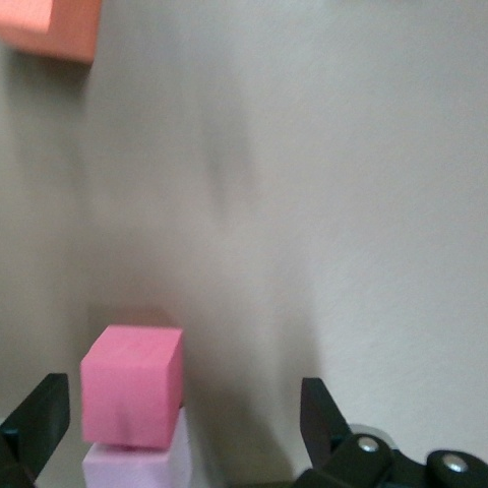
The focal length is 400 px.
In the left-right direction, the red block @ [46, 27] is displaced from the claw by 80 millimetres left.
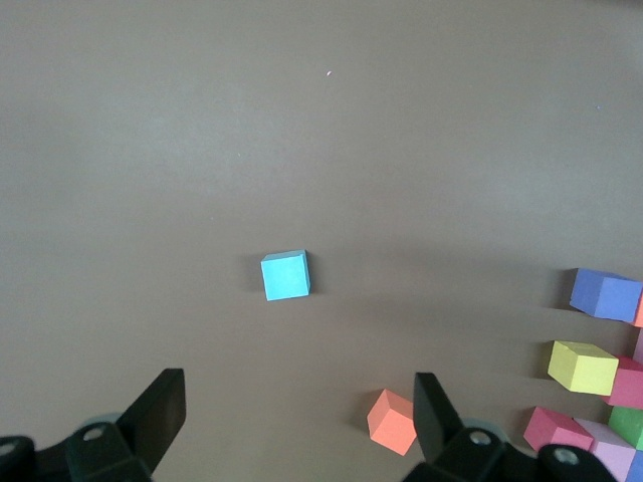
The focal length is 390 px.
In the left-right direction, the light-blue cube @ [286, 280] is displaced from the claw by 45 millimetres left.
